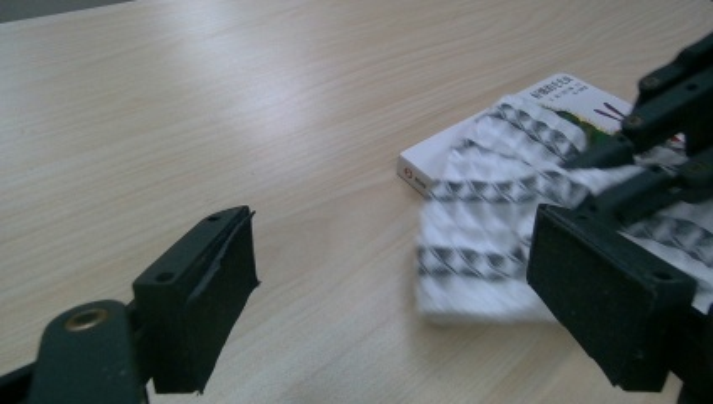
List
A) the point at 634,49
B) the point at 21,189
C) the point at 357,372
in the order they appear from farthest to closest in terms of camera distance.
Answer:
the point at 634,49
the point at 21,189
the point at 357,372

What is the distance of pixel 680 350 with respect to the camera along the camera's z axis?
6.2 centimetres

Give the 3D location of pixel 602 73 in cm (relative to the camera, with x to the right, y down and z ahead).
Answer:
(21.3, -11.1, 31.3)

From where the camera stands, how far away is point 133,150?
22.5 centimetres

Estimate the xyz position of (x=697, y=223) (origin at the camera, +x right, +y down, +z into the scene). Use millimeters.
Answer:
(140, 9, 150)

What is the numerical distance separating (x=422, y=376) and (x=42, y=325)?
16.2 cm

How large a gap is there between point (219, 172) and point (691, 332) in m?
0.21

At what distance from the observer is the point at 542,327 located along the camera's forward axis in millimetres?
163

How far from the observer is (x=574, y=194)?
15.4 centimetres

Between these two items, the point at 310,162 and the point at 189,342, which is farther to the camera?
the point at 310,162

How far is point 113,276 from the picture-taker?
0.17 m

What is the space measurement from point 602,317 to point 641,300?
1.1cm

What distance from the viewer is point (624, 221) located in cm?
15.1

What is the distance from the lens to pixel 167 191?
0.673 ft

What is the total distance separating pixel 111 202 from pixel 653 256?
9.07 inches

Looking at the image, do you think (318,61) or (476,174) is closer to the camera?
(476,174)

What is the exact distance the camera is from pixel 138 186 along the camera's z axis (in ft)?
0.68

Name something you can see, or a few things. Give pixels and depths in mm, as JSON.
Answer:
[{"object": "cloth", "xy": [490, 209], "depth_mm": 157}]
